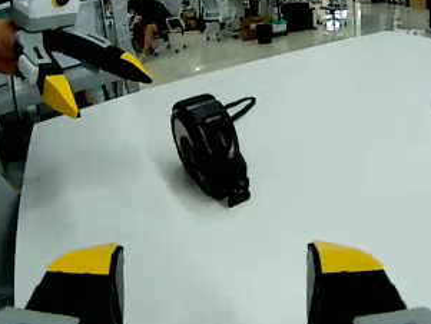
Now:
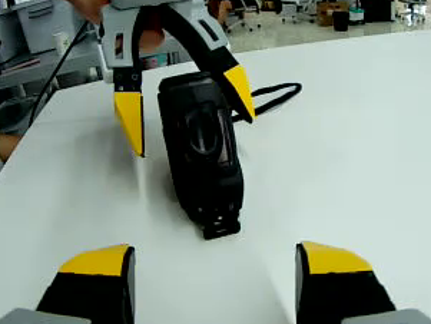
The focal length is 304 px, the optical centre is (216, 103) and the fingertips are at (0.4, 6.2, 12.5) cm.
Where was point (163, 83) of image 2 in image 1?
[179, 104]
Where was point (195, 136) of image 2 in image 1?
[215, 138]
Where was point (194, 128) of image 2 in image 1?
[213, 132]
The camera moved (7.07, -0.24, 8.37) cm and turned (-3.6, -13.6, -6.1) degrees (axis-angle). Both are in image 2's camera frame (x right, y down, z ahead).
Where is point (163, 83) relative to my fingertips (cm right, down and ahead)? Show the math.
Same point in image 1: (179, 104)
Lens distortion: small
Corrected for the turn = (179, 104) rotated by (3.6, 13.6, 6.1) degrees = (253, 85)
Shift in x = 253 − 163 = 90 px
Pixels from centre = 253 − 216 = 37 px
Depth = (focal length × move right − pixels from centre × move ahead) ÷ shift = (304 × 7.07 − 37 × 8.37) ÷ 90 = (2149.28 − 309.69) ÷ 90 = 1839.59 ÷ 90 = 20.4 cm
Right of the camera = (x − centre x) × depth ÷ focal length = (163 − 216) × 20.4 ÷ 304 = -3.6 cm
Down from the camera = (y − centre y) × depth ÷ focal length = (83 − 103) × 20.4 ÷ 304 = -1.3 cm
From the fingertips = (right, down, depth) − fingertips = (-3.6, -1.3, 20.4) − (0.4, 6.2, 12.5) = (-4.0, -7.5, 7.9) cm
Between the fingers? no
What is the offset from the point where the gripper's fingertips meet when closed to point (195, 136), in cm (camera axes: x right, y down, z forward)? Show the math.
Same point in image 1: (215, 138)
Lens distortion: small
Corrected for the turn = (215, 138) rotated by (3.6, 13.6, 6.1) degrees = (285, 123)
Shift in x = 285 − 195 = 90 px
Pixels from centre = 285 − 216 = 69 px
Depth = (focal length × move right − pixels from centre × move ahead) ÷ shift = (304 × 7.07 − 69 × 8.37) ÷ 90 = (2149.28 − 577.53) ÷ 90 = 1571.75 ÷ 90 = 17.5 cm
Right of the camera = (x − centre x) × depth ÷ focal length = (195 − 216) × 17.5 ÷ 304 = -1.2 cm
Down from the camera = (y − centre y) × depth ÷ focal length = (136 − 103) × 17.5 ÷ 304 = 1.9 cm
From the fingertips = (right, down, depth) − fingertips = (-1.2, 1.9, 17.5) − (0.4, 6.2, 12.5) = (-1.6, -4.3, 5.0) cm
Between the fingers? no
